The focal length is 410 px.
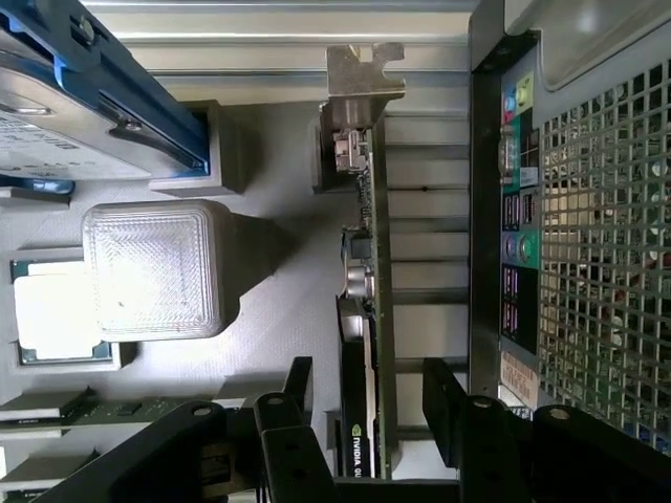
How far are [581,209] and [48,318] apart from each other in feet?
0.805

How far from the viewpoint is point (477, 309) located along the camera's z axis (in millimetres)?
213

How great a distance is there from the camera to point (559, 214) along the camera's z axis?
157 mm

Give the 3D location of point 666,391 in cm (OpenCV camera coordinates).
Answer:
(8.9, 3.6, 10.9)

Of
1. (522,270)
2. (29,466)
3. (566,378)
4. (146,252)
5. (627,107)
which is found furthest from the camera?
(29,466)

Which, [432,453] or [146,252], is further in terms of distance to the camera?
[432,453]

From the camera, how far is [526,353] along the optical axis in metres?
0.184

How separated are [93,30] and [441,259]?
184 millimetres

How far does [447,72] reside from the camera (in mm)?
221

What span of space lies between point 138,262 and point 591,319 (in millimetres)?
140

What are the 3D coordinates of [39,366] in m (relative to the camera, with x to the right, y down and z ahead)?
(-0.153, 0.057, 0.212)

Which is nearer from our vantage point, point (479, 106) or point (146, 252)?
point (146, 252)

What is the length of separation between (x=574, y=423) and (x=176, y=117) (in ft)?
0.507

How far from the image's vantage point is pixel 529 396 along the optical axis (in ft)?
0.593

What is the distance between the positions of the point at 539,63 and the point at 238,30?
152mm

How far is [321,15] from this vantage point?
0.220m

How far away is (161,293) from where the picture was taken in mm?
83

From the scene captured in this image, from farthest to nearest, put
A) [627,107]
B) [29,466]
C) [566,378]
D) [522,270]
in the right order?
[29,466], [522,270], [566,378], [627,107]

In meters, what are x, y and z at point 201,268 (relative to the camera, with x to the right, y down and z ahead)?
(-0.027, 0.003, 0.082)

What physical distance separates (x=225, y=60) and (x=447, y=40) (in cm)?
12.0

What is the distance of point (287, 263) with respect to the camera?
0.737 feet

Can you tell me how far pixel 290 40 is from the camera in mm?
221

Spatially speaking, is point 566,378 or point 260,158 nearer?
point 566,378
